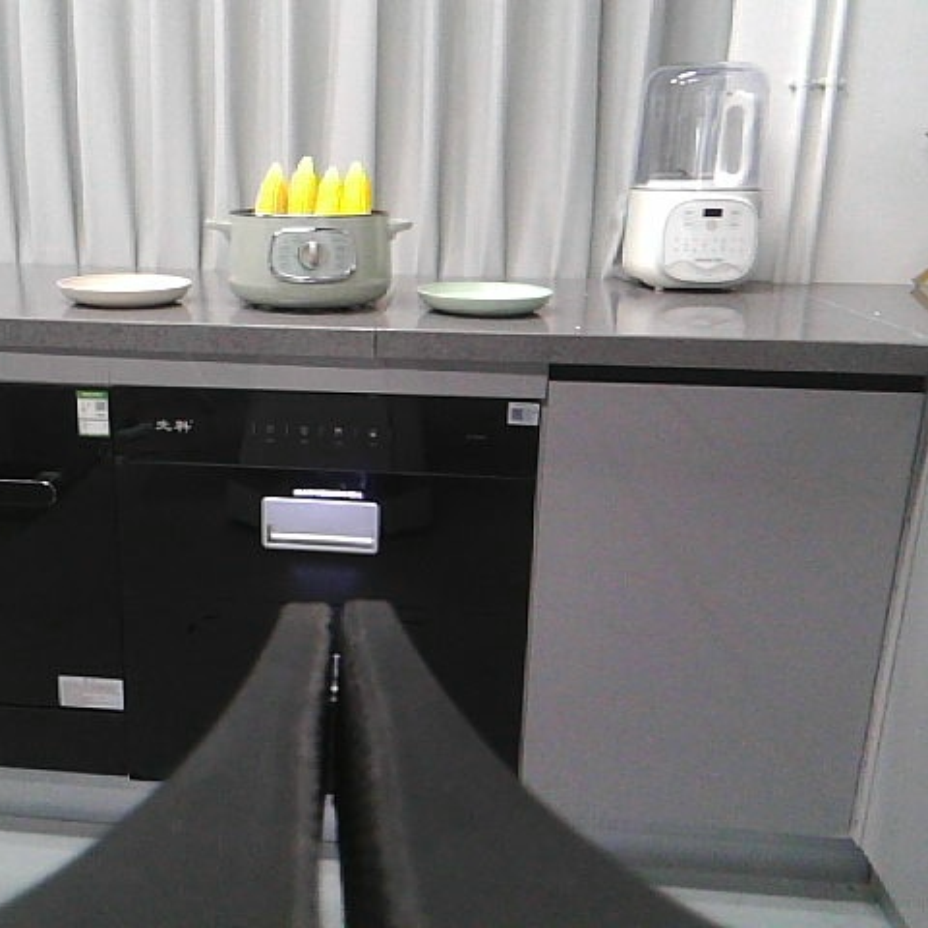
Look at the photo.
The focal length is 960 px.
(1) With the gripper opened to 9.1 centimeters, will the white appliance fit between the fingers? Return a boolean.
Solution: False
(2) How long is the white appliance, as best you can tell? Reply in plain English.
Solution: 36 centimeters, roughly.
(3) The white appliance — depth? Reply in plain English.
Solution: Depth: 156 centimeters.
